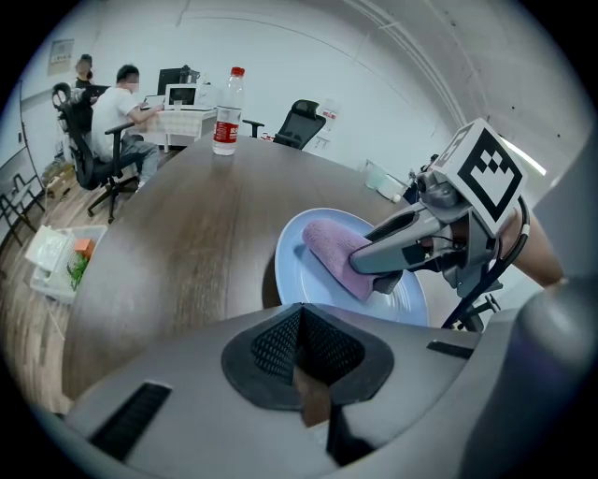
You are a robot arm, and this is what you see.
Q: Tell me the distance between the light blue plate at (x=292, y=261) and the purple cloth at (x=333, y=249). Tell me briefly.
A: Roughly 0.051 m.
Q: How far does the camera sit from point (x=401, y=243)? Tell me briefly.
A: It's about 0.108 m away.
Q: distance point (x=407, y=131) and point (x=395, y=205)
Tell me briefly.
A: Close to 3.104 m.
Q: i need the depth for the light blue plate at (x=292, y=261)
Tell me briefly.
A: Around 0.172 m.
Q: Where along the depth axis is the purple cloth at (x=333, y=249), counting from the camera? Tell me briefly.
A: The purple cloth at (x=333, y=249) sits about 0.160 m away.
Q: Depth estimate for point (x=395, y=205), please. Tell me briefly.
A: It's roughly 0.615 m from the lens.
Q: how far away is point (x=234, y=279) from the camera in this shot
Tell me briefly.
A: 0.143 m.
